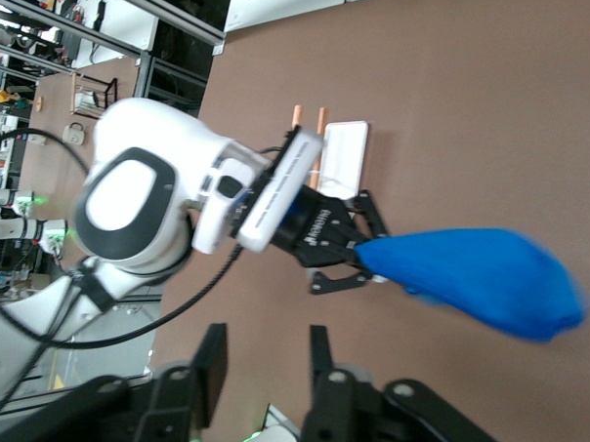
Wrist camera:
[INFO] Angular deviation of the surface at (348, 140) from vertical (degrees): 89 degrees
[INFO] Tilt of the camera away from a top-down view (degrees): 45 degrees
